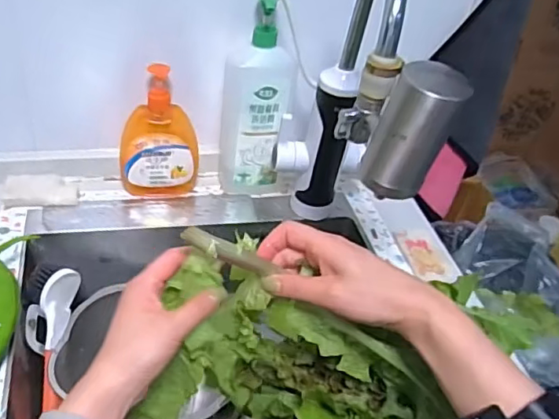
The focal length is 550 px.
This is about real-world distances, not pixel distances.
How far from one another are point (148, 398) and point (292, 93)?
43.0 centimetres

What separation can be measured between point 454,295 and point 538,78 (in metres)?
1.190

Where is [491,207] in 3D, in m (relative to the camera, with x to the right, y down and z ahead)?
(0.299, -0.001, 0.857)

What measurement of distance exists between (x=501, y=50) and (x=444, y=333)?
1.612 ft

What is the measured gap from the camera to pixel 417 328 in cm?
41.7

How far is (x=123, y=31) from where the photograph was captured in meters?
0.826

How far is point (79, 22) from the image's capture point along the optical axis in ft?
2.684

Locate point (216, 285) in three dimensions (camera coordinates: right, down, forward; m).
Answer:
(-0.053, 0.063, 0.454)

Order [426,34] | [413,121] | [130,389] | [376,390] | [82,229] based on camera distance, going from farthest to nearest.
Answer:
[426,34]
[82,229]
[376,390]
[413,121]
[130,389]

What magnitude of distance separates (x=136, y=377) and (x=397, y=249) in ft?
1.508

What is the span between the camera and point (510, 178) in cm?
167.6

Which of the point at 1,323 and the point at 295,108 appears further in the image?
the point at 295,108

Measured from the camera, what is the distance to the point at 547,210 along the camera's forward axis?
5.377ft

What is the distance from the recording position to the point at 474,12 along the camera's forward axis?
0.770 m

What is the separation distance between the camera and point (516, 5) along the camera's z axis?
0.743m

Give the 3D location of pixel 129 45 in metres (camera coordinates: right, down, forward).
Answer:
(-0.229, -0.247, 0.826)

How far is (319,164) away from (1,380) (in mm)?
457

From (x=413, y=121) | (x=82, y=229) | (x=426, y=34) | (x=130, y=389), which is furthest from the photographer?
(x=426, y=34)

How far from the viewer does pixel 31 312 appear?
62.8 centimetres

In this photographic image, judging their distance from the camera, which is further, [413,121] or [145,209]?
[145,209]

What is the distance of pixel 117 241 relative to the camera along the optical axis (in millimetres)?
774

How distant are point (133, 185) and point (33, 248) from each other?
162 millimetres

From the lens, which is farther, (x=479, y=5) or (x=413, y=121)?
(x=479, y=5)
